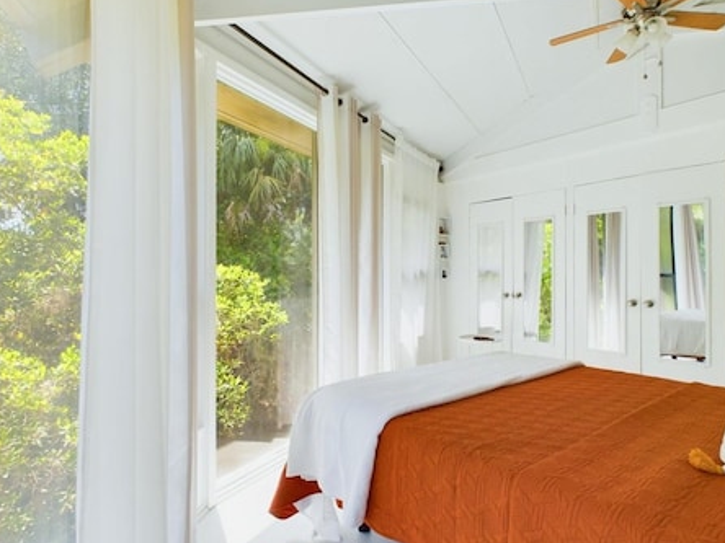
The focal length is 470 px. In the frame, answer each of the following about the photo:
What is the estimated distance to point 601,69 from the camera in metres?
3.48

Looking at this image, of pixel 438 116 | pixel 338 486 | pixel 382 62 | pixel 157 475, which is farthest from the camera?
pixel 438 116

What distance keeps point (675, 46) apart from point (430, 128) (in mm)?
1747

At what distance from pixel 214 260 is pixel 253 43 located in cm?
115

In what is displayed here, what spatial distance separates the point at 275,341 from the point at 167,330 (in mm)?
1528

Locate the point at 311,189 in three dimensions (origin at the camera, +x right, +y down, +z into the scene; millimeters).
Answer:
(-327, -519, 3004)

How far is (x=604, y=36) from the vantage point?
10.1 ft

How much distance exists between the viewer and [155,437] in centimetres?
105

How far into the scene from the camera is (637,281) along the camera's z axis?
10.9ft

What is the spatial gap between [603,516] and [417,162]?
135 inches

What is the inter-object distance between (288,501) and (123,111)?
1.59 m

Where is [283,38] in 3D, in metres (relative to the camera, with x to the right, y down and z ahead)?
(-0.41, -1.20, 2.45)

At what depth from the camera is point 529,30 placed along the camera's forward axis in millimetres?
2847

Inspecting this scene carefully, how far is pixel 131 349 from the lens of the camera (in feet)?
3.15

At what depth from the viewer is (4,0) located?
31.0 inches

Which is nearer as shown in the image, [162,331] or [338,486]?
[162,331]

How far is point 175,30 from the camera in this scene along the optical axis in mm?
1534

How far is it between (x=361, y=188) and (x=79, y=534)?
257cm

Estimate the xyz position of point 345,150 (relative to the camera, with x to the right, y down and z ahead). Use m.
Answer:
(-0.11, -0.76, 2.96)

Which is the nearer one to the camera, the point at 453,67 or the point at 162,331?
the point at 162,331

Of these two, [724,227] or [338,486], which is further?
[724,227]

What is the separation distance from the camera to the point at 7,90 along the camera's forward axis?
0.77 m

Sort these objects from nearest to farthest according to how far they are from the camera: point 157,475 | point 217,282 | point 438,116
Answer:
point 157,475
point 217,282
point 438,116
